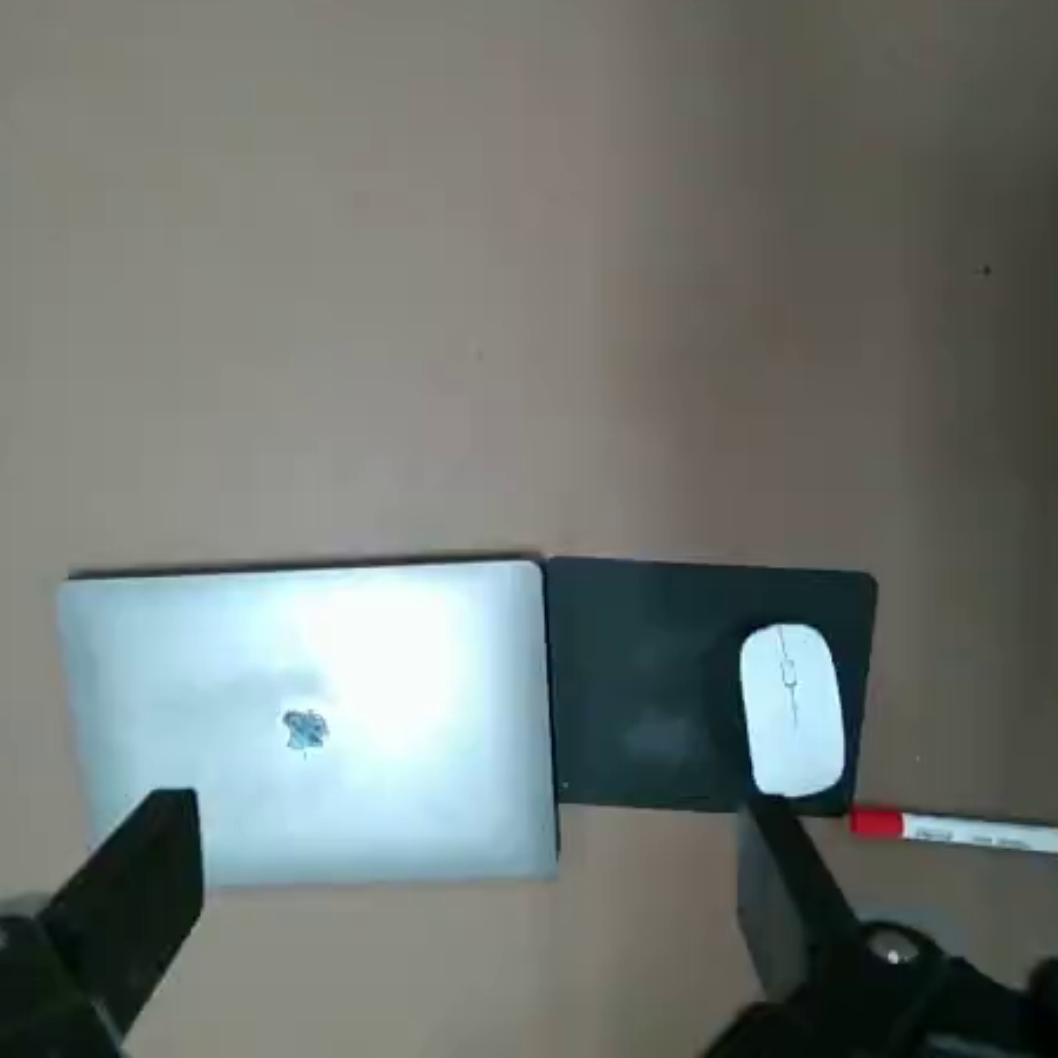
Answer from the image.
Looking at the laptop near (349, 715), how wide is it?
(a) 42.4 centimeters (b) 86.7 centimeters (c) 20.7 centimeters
(c)
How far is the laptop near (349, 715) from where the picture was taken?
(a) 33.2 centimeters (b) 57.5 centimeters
(b)
